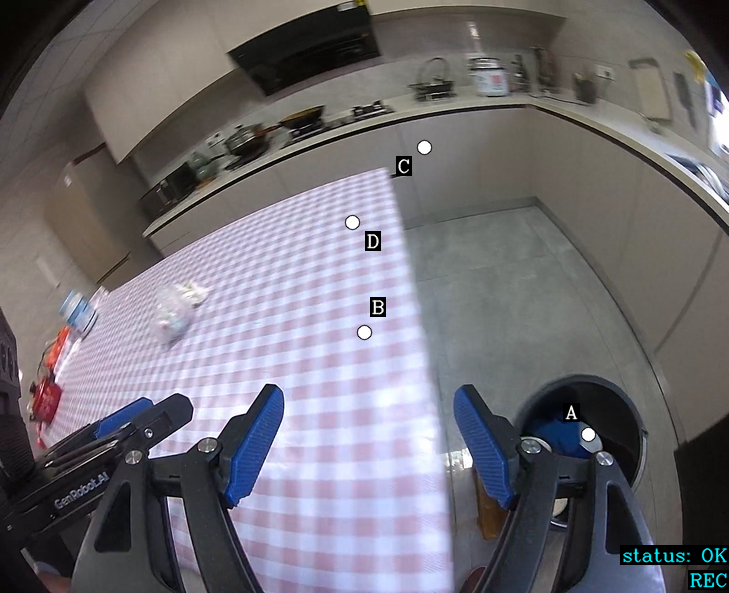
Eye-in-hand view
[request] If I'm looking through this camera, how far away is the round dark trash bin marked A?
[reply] The round dark trash bin marked A is at a depth of 342 mm.
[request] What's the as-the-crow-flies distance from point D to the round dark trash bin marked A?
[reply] The Euclidean distance from point D to the round dark trash bin marked A measures 541 mm.
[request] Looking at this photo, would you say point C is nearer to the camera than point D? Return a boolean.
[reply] false
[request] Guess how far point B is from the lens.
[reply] Point B has a depth from the camera of 260 mm.
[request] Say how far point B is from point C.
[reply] The vector from point B to point C has a length of 1546 mm.
